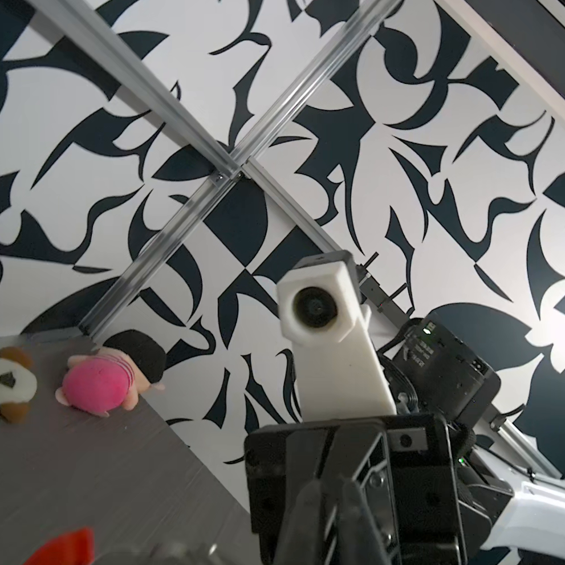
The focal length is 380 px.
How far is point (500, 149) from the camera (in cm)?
76.9
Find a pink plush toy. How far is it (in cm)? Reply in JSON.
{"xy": [106, 380], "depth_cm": 59.1}
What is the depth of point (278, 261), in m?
0.790
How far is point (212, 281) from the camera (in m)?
0.798
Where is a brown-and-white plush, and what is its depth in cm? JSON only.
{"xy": [0, 382], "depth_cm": 47.8}
